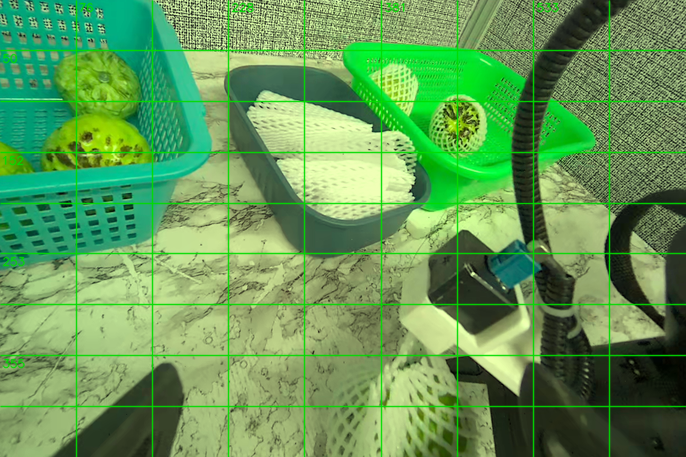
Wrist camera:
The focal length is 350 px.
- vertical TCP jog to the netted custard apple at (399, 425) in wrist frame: Down 100 millimetres
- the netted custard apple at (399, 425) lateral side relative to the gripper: Right
